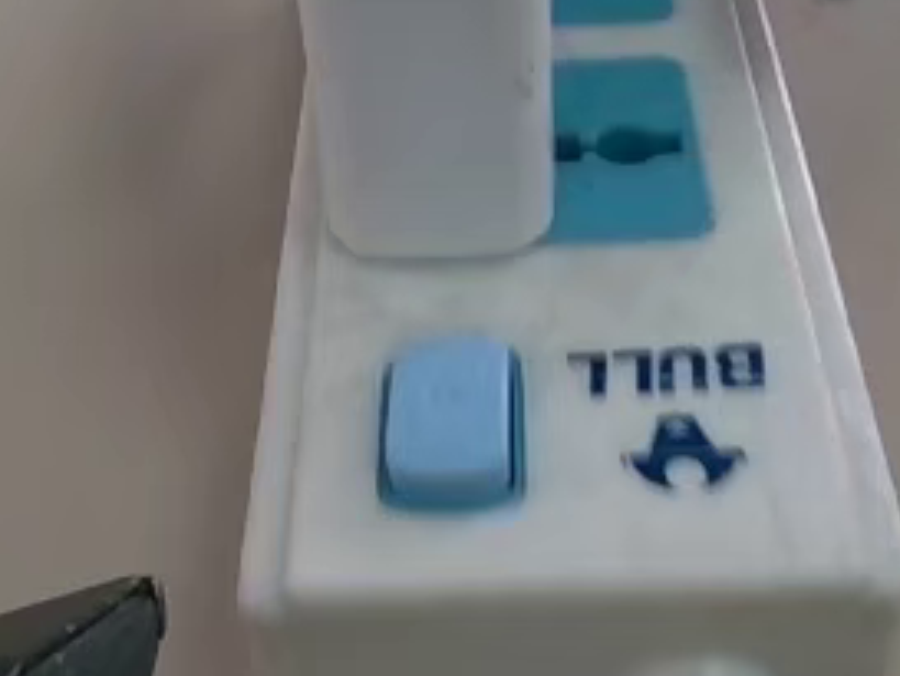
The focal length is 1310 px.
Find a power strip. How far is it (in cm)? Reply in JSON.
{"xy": [575, 489], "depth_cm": 11.0}
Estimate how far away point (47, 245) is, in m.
0.188
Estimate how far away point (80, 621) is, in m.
0.089
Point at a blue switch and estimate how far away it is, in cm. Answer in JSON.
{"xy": [450, 390], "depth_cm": 11.3}
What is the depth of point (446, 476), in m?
0.108
